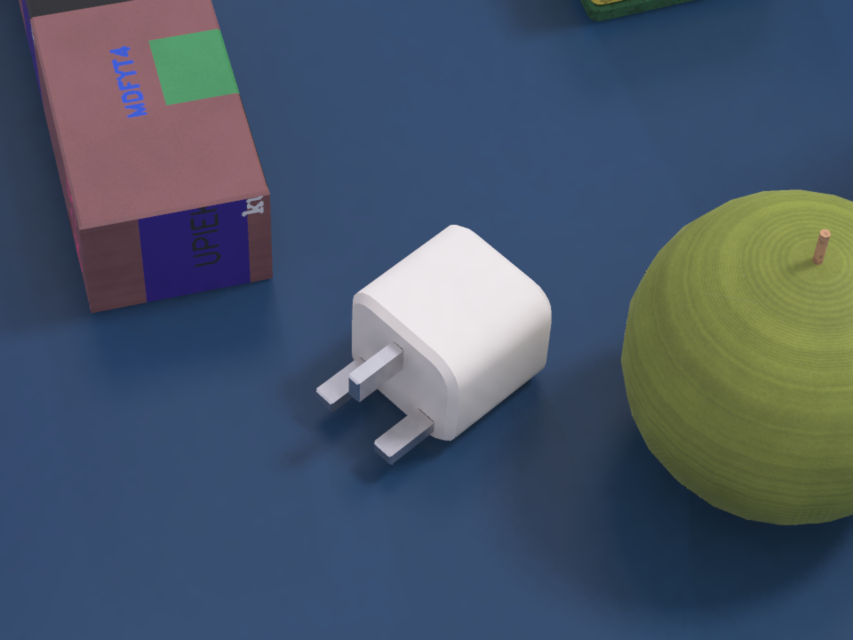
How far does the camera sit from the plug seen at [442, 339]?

Roughly 55.7 cm.

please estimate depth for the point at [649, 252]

Roughly 62.1 cm.

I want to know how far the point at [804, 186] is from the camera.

Roughly 63.8 cm.

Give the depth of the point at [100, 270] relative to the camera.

Roughly 58.8 cm.

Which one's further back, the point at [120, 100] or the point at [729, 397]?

The point at [120, 100].

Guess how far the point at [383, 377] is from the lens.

Roughly 56.3 cm.

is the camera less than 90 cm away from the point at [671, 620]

Yes.

